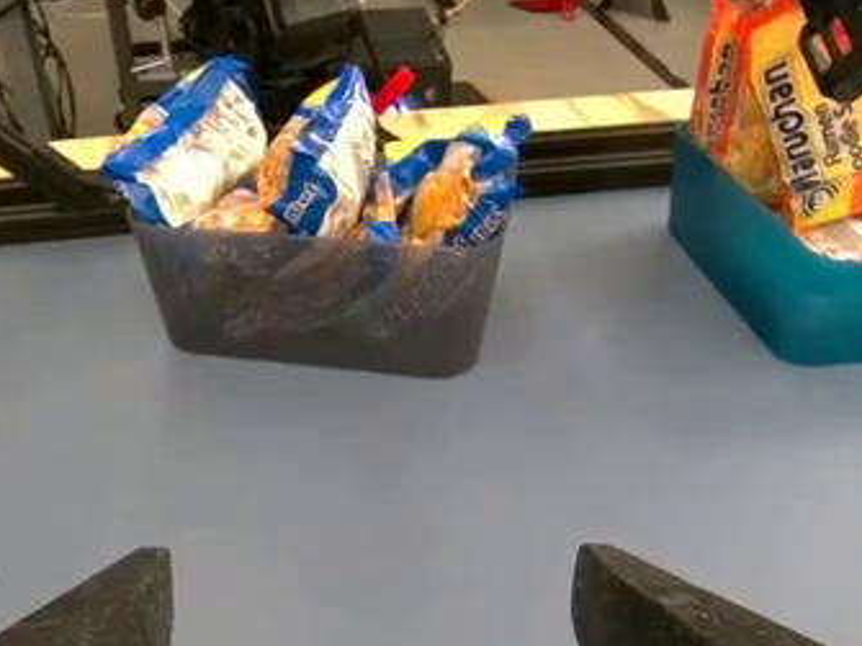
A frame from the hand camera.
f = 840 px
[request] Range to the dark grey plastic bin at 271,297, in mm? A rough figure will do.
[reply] That's 435 mm.
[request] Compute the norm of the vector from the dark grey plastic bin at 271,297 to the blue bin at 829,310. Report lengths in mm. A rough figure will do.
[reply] My estimate is 277 mm.
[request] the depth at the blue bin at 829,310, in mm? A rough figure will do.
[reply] Roughly 410 mm.
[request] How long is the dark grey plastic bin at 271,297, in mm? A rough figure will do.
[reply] Maybe 173 mm.
